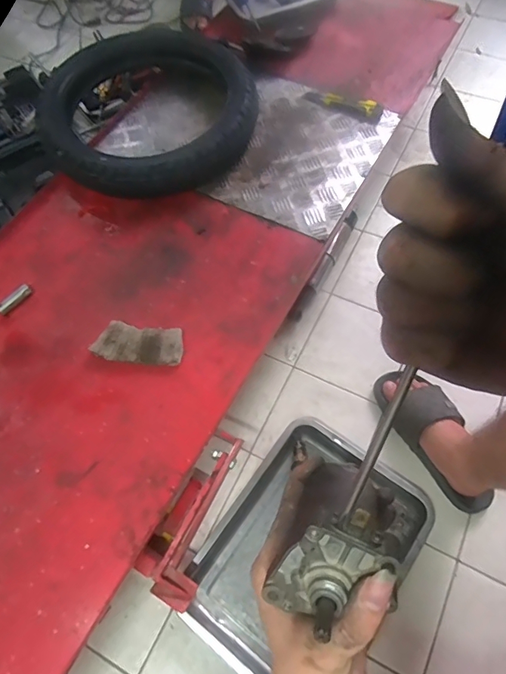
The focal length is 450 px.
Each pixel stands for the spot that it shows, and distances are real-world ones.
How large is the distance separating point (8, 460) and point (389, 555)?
69.4 centimetres

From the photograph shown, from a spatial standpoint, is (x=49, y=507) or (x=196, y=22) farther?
(x=196, y=22)

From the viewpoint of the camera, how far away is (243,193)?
3.117ft

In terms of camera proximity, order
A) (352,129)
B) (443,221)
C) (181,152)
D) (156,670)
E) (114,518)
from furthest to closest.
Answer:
(352,129), (181,152), (156,670), (114,518), (443,221)

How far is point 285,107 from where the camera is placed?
3.537ft

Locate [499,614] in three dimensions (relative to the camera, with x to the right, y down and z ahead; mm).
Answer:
(404, 455, 742)

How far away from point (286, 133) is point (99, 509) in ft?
2.84

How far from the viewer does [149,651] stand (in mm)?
751

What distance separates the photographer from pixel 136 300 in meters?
0.85

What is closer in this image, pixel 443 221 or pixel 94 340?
pixel 443 221

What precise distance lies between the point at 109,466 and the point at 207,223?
505 mm

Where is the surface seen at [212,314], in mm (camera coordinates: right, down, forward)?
(-74, -42, 824)

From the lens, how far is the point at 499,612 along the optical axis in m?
0.74

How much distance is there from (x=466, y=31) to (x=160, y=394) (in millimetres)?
1518

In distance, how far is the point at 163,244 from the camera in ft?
2.97

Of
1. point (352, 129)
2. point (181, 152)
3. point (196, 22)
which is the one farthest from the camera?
point (196, 22)

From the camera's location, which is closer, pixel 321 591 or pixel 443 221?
pixel 443 221

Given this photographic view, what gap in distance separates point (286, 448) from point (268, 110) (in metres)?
0.78

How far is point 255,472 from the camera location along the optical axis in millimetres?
854

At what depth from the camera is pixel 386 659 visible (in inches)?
28.22

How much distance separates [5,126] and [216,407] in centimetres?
115.3

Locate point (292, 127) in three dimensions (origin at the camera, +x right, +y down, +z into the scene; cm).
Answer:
(9.2, -48.5, 104.7)

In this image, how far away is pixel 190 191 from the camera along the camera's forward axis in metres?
0.95
